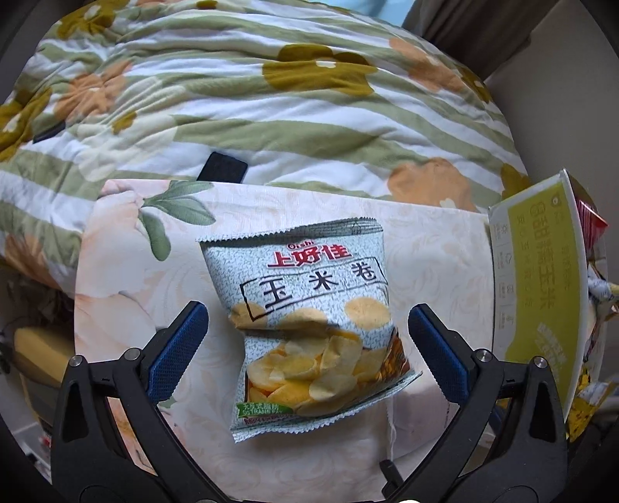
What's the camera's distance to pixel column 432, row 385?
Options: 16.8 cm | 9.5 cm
16.8 cm
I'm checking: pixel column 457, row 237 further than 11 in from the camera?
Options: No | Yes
No
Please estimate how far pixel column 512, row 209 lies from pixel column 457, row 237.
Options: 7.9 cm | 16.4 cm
7.9 cm
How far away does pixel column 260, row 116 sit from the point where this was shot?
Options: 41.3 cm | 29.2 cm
41.3 cm
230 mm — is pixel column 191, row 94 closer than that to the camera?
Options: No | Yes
No
